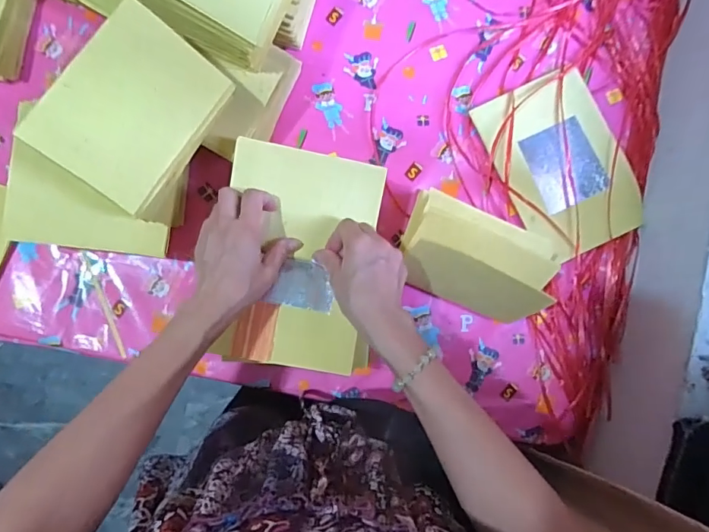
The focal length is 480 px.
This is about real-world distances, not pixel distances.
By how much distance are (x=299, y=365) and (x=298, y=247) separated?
126 mm

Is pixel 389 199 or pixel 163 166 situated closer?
pixel 163 166

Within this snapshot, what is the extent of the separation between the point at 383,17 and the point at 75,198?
43.8 cm

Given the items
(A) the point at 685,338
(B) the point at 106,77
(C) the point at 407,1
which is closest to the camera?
(B) the point at 106,77

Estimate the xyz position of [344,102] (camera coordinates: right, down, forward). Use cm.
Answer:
(-1.3, -21.2, 61.7)

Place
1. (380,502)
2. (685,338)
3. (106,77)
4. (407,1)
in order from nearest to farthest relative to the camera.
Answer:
(380,502) → (106,77) → (685,338) → (407,1)

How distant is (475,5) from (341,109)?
0.24m

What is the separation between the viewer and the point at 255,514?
1.027 feet

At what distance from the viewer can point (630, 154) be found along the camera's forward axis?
66.2 cm

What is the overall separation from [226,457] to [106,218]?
284 mm

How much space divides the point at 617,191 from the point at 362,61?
37.6cm

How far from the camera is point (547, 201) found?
2.086ft

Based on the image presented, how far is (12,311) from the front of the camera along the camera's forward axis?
1.818ft

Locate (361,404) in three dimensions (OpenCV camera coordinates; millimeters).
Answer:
(7, 144, 495)

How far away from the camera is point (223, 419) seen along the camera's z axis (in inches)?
24.77

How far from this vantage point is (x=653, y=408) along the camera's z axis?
0.54 metres

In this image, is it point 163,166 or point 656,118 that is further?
point 656,118

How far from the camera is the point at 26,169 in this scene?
19.23 inches

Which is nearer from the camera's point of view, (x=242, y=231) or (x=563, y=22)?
(x=242, y=231)

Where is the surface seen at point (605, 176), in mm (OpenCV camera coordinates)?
(332, -118, 631)

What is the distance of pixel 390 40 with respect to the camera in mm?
627

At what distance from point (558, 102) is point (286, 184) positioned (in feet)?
1.29

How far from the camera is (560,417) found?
619 millimetres
